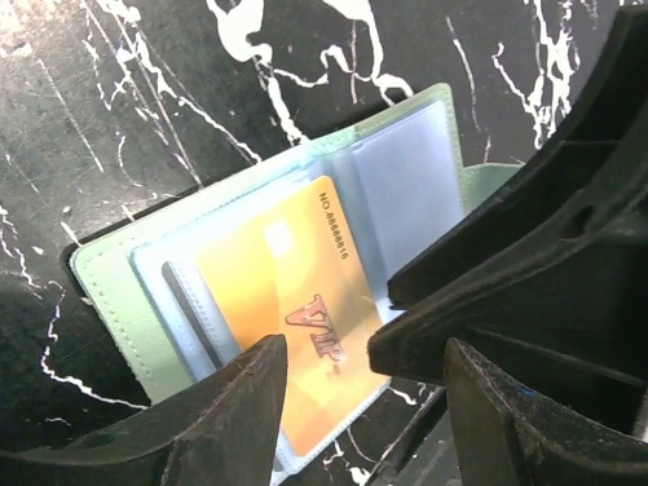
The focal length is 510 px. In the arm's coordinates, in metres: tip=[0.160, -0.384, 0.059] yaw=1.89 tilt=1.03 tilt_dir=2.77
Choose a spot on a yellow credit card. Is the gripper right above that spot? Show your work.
Yellow credit card: at (286, 273)
Where the gripper would land: (290, 331)
Gap right in the picture ≈ -0.001 m
Gap up in the picture ≈ 0.020 m
Picture right, in the arm's axes = (cos(yaw), sin(yaw)) = (cos(1.89), sin(1.89)) = (-0.314, 0.949)
Picture up, in the arm's axes = (-sin(yaw), cos(yaw)) = (-0.949, -0.314)
Move = gap right · picture right + gap up · picture up = -0.001 · (-0.314, 0.949) + 0.020 · (-0.949, -0.314) = (-0.019, -0.007) m
Goal = tip + move = (0.160, -0.384) + (-0.019, -0.007) = (0.141, -0.391) m
Distance to move = √((-0.019)² + (-0.007)²) = 0.02025 m
Lined up (within 0.02 m)? 0.02025 ≥ 0.02, so no
